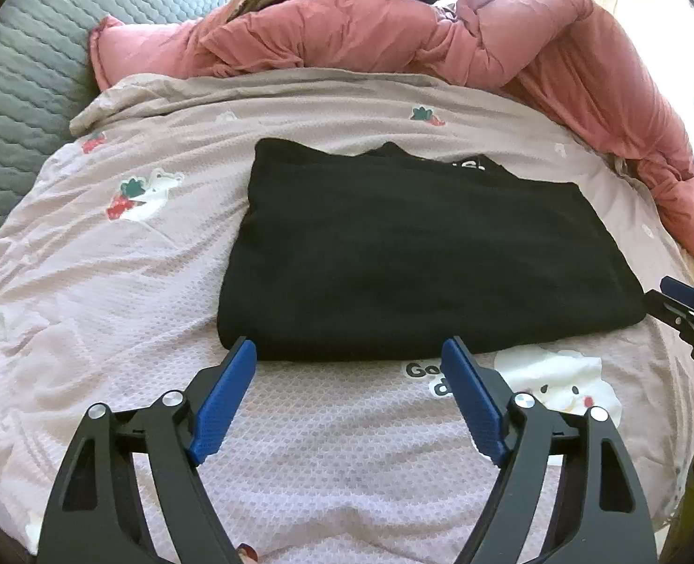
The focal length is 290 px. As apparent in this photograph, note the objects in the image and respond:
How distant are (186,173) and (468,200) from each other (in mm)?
307

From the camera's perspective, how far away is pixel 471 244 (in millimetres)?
202

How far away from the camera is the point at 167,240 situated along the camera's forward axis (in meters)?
0.22

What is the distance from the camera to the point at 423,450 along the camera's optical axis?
136 millimetres

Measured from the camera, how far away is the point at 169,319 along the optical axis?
0.17 meters

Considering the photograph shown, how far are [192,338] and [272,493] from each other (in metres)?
0.11

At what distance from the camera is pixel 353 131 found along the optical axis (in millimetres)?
336

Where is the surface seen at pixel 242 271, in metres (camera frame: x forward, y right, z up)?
(0.181, -0.069, 0.007)

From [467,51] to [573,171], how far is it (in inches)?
11.46

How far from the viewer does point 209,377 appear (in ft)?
0.28

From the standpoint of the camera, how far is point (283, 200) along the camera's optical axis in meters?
0.22

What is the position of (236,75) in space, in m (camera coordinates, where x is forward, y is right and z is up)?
(0.398, -0.201, 0.371)

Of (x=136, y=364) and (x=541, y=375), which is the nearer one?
(x=136, y=364)

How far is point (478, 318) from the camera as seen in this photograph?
0.574ft

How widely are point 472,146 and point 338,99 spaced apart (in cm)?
21.8

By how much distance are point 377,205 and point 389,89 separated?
0.34 m

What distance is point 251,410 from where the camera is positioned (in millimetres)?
144

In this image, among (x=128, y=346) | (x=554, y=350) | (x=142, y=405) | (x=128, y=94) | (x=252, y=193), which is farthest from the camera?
(x=128, y=94)

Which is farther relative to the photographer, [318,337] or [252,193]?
[252,193]

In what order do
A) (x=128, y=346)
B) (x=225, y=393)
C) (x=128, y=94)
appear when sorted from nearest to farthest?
(x=225, y=393), (x=128, y=346), (x=128, y=94)

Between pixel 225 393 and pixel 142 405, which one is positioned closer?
pixel 225 393

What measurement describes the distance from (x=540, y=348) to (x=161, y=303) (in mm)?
285

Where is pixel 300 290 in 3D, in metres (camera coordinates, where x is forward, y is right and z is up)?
(0.174, -0.028, -0.005)
